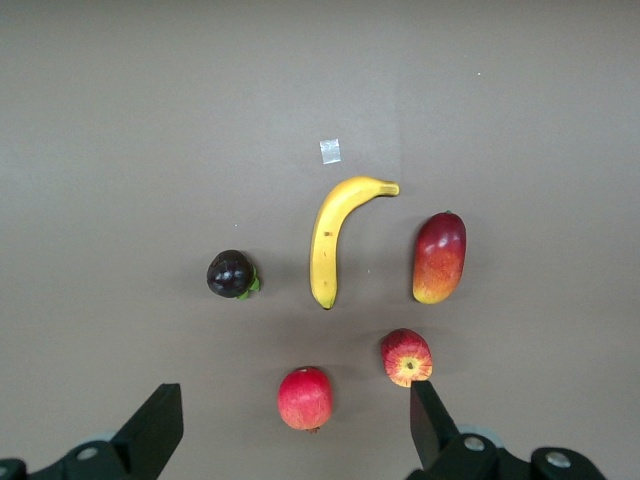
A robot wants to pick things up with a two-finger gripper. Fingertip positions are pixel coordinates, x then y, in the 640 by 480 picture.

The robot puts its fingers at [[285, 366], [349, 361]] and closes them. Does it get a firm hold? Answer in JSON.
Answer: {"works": false, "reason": "misses"}

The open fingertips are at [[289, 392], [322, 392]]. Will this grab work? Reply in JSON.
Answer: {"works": false, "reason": "too_narrow"}

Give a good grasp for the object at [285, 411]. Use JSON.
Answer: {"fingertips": [[273, 393], [338, 401]]}

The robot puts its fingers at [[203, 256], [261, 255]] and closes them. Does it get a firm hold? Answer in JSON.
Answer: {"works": false, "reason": "slips"}

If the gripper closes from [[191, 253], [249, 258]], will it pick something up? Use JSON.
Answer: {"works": false, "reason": "slips"}

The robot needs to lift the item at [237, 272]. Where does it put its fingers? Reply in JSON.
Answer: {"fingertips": [[211, 250], [253, 295]]}

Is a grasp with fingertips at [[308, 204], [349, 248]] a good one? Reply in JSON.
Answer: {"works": true}

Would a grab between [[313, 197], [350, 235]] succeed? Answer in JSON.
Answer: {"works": true}

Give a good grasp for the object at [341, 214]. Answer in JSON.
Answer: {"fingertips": [[308, 217], [346, 239]]}

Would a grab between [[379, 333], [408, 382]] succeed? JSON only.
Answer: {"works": true}

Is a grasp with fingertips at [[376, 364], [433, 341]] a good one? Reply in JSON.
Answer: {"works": true}

